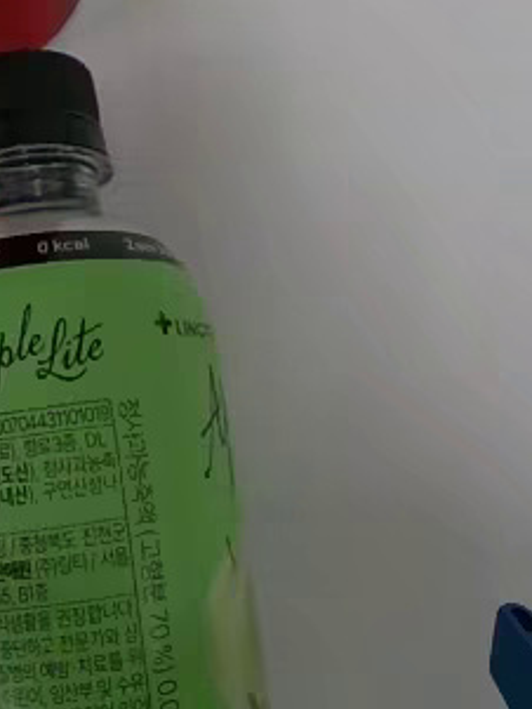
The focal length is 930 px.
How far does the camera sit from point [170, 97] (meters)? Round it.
Approximately 0.22 m.

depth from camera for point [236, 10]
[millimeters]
225 mm.

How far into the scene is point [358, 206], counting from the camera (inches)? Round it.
I'd estimate 9 in.

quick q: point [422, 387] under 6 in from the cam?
No

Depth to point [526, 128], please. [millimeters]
Estimated at 225 mm.

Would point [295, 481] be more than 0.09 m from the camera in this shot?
Yes

